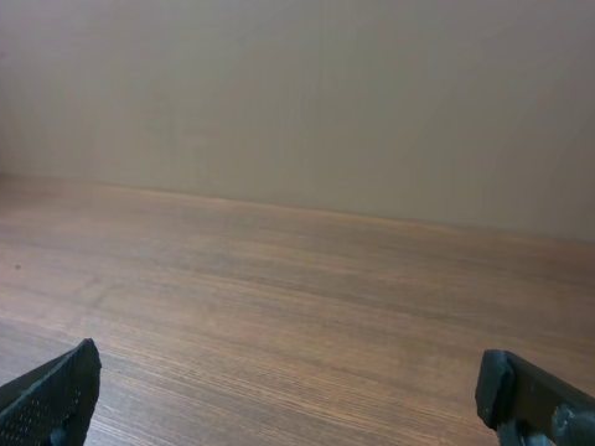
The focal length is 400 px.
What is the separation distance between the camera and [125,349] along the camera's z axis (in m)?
0.373

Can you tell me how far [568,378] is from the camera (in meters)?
0.333

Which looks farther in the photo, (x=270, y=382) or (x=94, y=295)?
(x=94, y=295)

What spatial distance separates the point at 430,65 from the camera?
530 millimetres

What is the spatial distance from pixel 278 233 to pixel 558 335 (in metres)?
0.359

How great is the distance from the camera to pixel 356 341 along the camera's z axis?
38.0 cm

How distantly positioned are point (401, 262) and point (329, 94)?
0.265 meters

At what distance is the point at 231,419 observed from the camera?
0.996ft

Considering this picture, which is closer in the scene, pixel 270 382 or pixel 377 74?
pixel 270 382

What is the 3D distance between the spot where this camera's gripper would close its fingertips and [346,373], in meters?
0.269

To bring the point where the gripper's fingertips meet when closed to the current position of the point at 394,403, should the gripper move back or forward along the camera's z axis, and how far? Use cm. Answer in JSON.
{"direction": "forward", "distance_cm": 21.9}

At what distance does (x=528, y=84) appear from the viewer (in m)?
0.502

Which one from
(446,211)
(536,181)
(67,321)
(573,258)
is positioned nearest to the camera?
(67,321)

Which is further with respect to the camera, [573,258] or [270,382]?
[573,258]

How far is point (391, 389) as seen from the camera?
1.073 ft

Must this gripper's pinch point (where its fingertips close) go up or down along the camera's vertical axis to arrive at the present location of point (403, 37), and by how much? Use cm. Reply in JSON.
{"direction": "up", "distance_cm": 27.9}

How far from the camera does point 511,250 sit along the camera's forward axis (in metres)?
0.528

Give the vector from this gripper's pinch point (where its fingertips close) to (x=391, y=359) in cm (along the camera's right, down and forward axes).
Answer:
(8.4, 8.7, 26.1)

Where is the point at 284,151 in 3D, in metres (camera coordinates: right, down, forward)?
(-0.021, -0.115, 0.651)

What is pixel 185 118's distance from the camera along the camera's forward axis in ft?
2.257

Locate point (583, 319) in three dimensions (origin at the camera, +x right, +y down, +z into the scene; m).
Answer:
(0.286, 0.096, 0.400)

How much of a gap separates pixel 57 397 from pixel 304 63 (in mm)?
576

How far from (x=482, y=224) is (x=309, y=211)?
0.263m

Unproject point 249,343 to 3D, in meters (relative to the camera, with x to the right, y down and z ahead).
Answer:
(-0.045, 0.114, 0.379)

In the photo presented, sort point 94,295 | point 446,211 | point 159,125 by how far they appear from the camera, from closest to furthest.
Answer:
1. point 94,295
2. point 446,211
3. point 159,125

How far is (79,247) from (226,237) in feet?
0.674

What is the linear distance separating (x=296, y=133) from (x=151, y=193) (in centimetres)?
30.8
